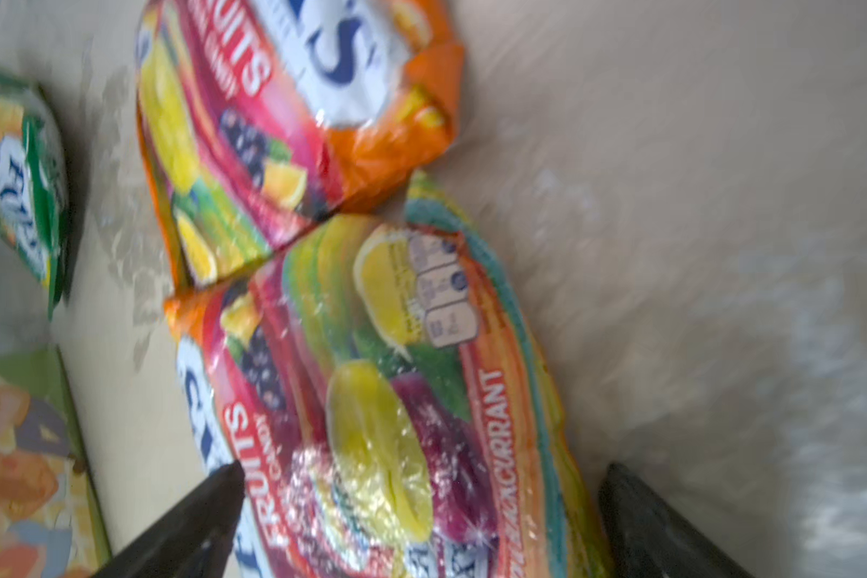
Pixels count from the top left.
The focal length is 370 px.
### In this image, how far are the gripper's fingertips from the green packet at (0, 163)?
Close to 33.3 centimetres.

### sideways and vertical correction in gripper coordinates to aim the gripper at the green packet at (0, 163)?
Shift 27.2 centimetres left and 4.6 centimetres up.

